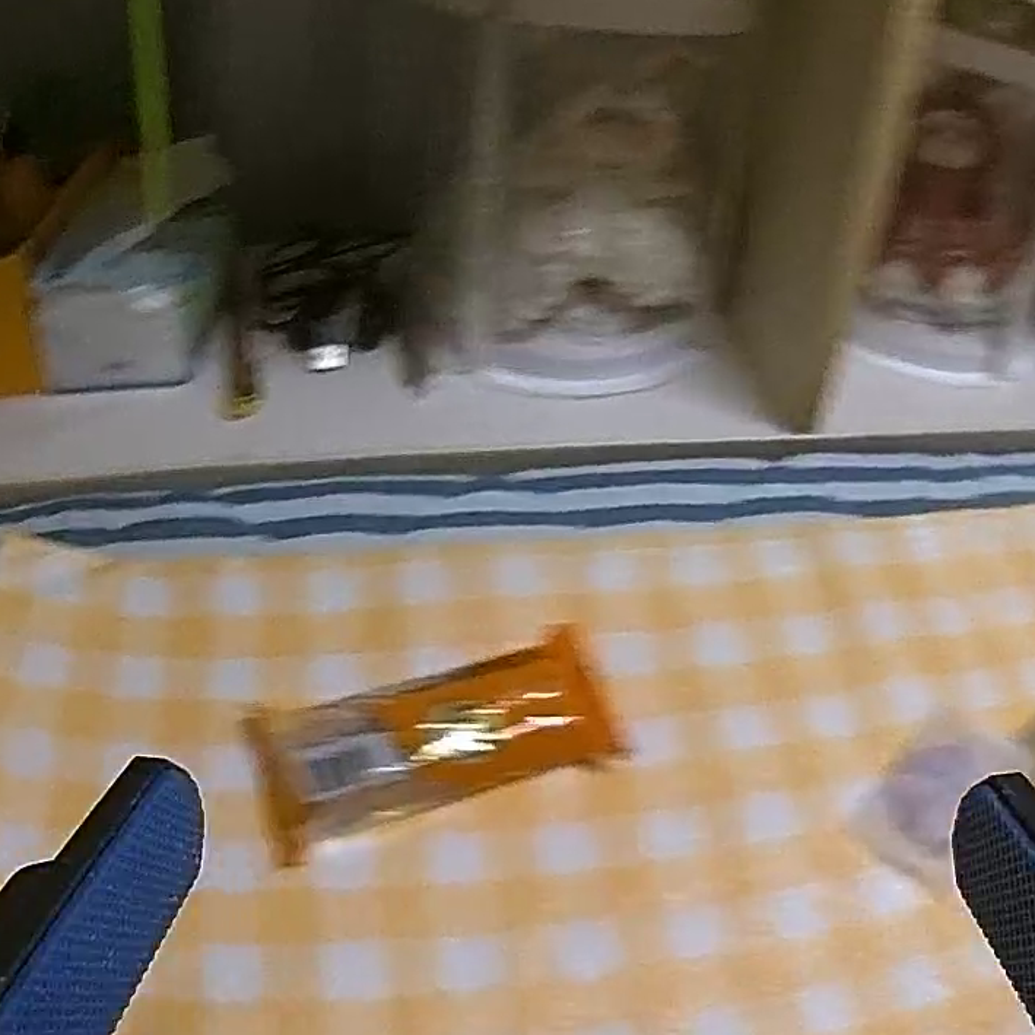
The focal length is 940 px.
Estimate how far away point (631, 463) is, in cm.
45.1
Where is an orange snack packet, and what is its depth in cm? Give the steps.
Position in the image: (437, 743)
Edges: (257, 792), (604, 683)
Span in pixels = √((604 - 257)² + (792 - 683)²) = 364 px
Physical span ≈ 13.3 cm
Depth = focal length × physical span / span in pixels = 940 × 13.3 / 364 = 34.3 cm
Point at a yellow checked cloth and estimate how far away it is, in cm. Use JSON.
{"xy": [575, 1028], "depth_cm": 26.9}
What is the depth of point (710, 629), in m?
0.388
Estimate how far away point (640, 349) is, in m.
0.508
